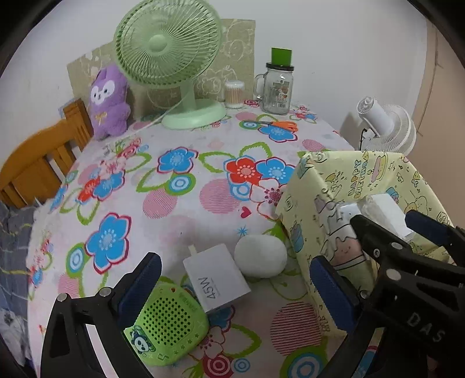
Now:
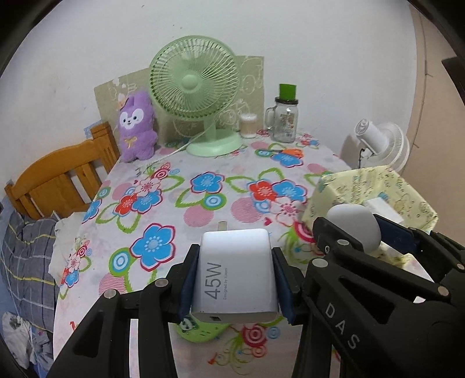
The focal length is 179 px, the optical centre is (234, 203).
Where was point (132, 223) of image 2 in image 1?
[90, 212]
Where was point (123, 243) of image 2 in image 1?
[79, 237]
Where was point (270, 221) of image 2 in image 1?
[249, 212]
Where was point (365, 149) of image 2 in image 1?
[367, 129]
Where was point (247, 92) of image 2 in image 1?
[234, 58]
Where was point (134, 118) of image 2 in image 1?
[105, 91]
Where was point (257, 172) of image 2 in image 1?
[239, 147]
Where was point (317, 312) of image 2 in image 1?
on the gripper
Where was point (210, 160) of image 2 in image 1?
[185, 133]
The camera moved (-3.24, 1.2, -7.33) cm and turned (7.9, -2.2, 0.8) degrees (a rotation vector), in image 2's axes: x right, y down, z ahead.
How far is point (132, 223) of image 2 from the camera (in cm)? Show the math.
Match in image 1: (90, 212)
Lens distortion: too large to triangulate
Estimated depth ≈ 30.4 cm
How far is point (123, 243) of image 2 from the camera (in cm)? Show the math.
Match in image 1: (79, 237)
Lens distortion: too large to triangulate
Estimated depth ≈ 26.8 cm
